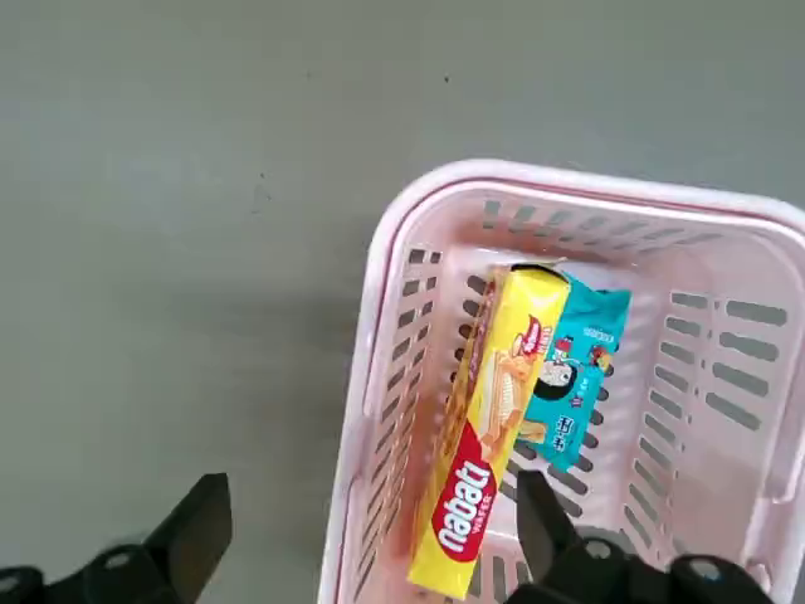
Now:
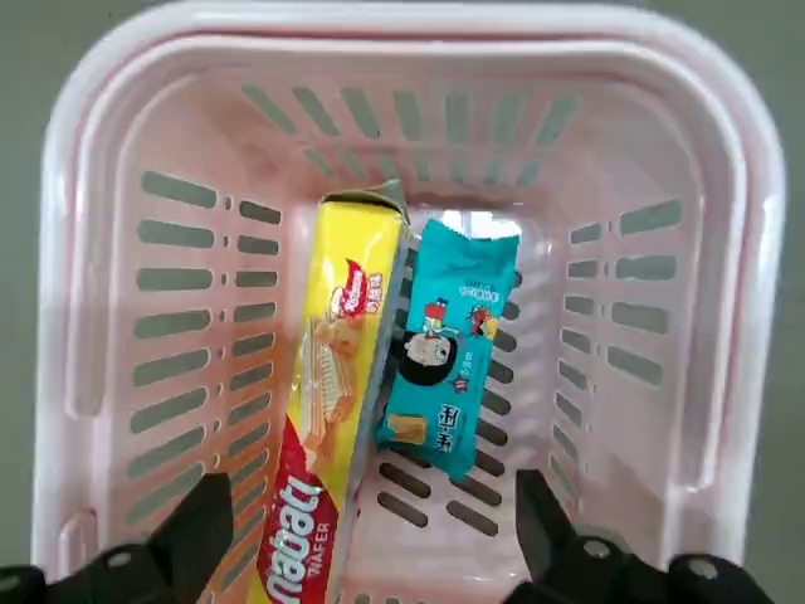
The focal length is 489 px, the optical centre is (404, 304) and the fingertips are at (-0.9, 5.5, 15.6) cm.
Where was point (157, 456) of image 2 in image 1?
[383, 439]
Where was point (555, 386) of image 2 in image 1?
[644, 408]
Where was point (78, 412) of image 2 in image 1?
[370, 414]
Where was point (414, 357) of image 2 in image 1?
[543, 378]
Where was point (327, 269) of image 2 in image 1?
[513, 319]
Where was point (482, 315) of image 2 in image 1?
[599, 351]
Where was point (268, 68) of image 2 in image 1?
[519, 200]
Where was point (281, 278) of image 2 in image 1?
[435, 305]
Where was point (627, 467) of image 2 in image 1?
[721, 479]
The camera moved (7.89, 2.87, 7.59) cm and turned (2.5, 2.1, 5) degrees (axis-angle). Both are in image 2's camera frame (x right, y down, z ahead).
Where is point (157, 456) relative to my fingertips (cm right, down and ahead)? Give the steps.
In image 1: (383, 439)
Lens distortion: small
Corrected for the turn = (383, 439) rotated by (-2.5, -2.1, -5) degrees = (378, 465)
Shift in x = 378 - 157 = 221 px
Pixels from centre = 378 - 404 = -26 px
Depth = (focal length * move right - pixels from centre * move ahead) / shift = (489 * 7.89 - (-26) * 7.59) / 221 = (3858.21 - (-197.34)) / 221 = 4055.55 / 221 = 18.4 cm
Right of the camera = (x - centre x) * depth / focal length = (157 - 404) * 18.4 / 489 = -9.3 cm
Down from the camera = (y - centre y) * depth / focal length = (456 - 304) * 18.4 / 489 = 5.7 cm
Offset = (right, down, depth) - fingertips = (-9.3, 5.7, 18.4) - (-0.9, 5.5, 15.6) = (-8.4, 0.2, 2.8) cm
Is that point where the fingertips would close? no
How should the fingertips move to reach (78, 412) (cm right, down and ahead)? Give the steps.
In image 1: (370, 414)
Lens distortion: small
Corrected for the turn = (370, 414) rotated by (-2.5, -2.1, -5) degrees = (362, 440)
Shift in x = 362 - 78 = 284 px
Pixels from centre = 362 - 404 = -42 px
Depth = (focal length * move right - pixels from centre * move ahead) / shift = (489 * 7.89 - (-42) * 7.59) / 284 = (3858.21 - (-318.78)) / 284 = 4176.99 / 284 = 14.7 cm
Right of the camera = (x - centre x) * depth / focal length = (78 - 404) * 14.7 / 489 = -9.8 cm
Down from the camera = (y - centre y) * depth / focal length = (412 - 304) * 14.7 / 489 = 3.2 cm
Offset = (right, down, depth) - fingertips = (-9.8, 3.2, 14.7) - (-0.9, 5.5, 15.6) = (-8.9, -2.3, -0.9) cm
Is that point where the fingertips would close? no
